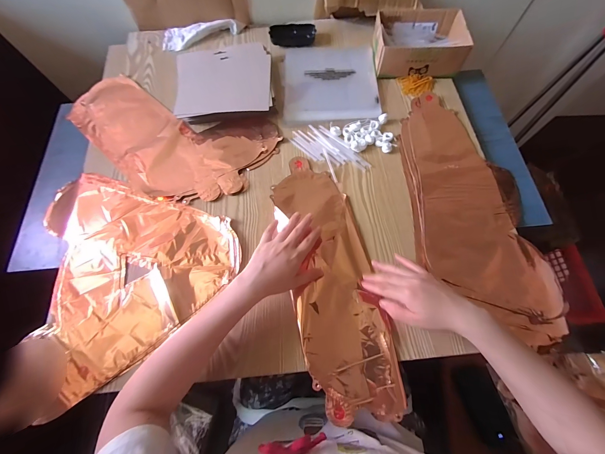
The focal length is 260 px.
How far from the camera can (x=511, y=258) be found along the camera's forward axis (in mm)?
455

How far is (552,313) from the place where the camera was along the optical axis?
0.418m

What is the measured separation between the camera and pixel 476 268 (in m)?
0.451

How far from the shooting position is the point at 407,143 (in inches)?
21.20

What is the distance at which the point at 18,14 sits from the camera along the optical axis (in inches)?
28.64

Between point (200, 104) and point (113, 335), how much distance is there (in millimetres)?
452

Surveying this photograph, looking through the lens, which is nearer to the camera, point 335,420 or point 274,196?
point 335,420

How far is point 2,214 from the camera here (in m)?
0.646

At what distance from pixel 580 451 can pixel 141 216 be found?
2.290 feet

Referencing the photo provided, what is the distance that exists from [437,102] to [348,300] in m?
0.457

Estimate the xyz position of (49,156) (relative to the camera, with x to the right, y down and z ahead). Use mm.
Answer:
(-565, -157, 591)

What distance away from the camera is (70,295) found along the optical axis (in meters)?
0.445

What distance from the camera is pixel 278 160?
20.95 inches

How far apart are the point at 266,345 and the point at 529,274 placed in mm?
451

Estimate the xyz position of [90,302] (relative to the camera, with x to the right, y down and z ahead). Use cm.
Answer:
(-34.6, 12.3, 43.3)

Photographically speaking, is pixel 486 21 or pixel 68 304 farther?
pixel 486 21

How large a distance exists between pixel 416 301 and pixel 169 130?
57.7 centimetres

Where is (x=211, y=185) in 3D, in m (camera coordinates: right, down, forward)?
(-0.175, -0.079, 0.511)

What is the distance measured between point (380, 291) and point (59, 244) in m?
0.590

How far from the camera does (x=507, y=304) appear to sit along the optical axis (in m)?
0.423

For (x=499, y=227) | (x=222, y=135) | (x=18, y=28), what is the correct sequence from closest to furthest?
(x=499, y=227) → (x=222, y=135) → (x=18, y=28)

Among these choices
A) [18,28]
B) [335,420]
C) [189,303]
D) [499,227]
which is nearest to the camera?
[335,420]

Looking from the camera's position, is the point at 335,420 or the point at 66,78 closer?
the point at 335,420
